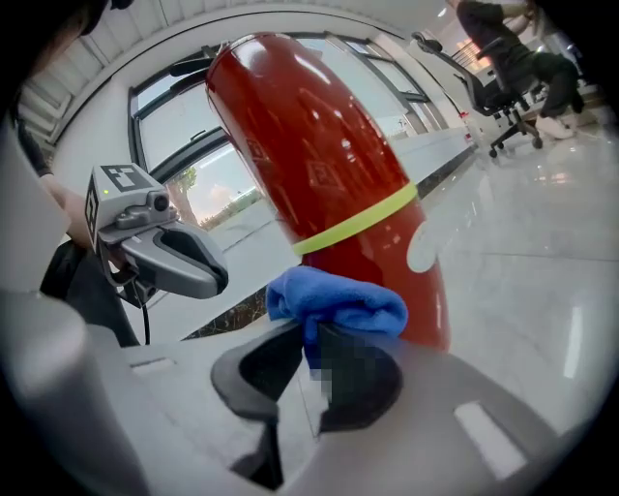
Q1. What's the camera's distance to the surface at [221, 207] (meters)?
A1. 0.812 m

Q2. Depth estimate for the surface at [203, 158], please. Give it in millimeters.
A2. 769 mm

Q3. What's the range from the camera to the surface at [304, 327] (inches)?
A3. 3.9 in

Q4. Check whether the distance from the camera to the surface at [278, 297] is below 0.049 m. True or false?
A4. false

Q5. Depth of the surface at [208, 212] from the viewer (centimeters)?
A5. 79.5 cm

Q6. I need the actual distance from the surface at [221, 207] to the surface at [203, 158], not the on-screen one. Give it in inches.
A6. 15.8 in

